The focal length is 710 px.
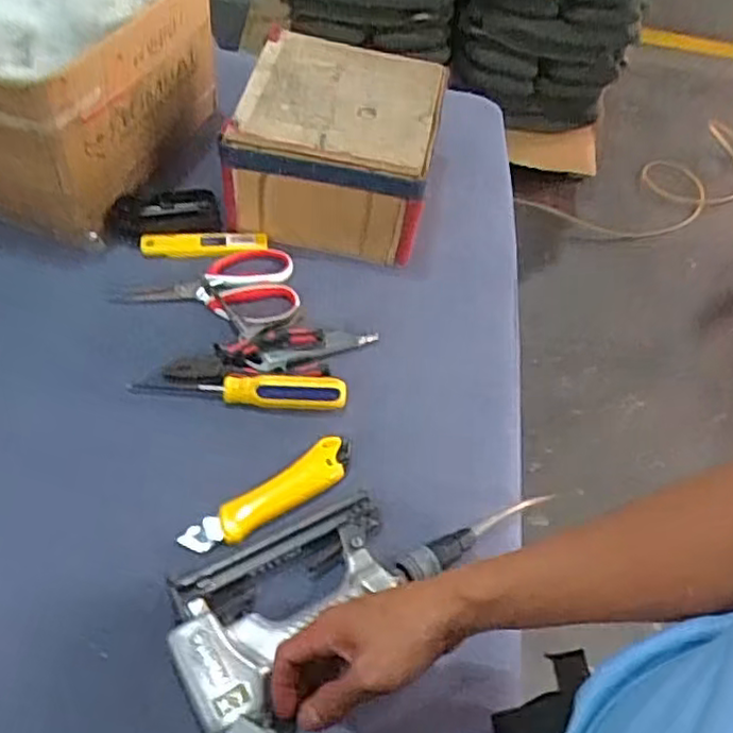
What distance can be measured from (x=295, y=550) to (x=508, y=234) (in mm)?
531

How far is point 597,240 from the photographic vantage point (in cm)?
195.1

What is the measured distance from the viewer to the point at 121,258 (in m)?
0.772

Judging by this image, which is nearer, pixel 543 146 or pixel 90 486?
pixel 90 486

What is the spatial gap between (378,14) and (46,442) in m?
1.640

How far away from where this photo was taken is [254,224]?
31.12 inches

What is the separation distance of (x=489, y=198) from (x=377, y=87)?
22.3 centimetres

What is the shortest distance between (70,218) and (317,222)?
0.838 feet

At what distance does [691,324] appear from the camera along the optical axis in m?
1.857

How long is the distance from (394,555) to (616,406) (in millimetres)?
1212

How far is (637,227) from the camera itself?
2.000m

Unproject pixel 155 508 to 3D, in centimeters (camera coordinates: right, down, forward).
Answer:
(-17.9, 12.0, 60.2)

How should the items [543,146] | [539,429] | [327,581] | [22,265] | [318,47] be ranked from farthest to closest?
[543,146], [539,429], [318,47], [22,265], [327,581]

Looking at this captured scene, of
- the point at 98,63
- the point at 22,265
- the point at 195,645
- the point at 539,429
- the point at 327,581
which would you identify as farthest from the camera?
the point at 539,429

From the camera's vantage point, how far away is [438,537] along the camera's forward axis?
607 mm

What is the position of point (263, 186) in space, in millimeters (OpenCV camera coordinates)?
(-107, -187, 741)

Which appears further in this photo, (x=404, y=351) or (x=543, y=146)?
(x=543, y=146)

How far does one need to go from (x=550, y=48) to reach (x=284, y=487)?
160.8 centimetres

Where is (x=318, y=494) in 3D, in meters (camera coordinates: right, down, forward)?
(-0.042, 0.112, 0.620)

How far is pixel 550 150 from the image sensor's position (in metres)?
2.011

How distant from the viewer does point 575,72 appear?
5.982 ft

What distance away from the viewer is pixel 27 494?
0.602 meters
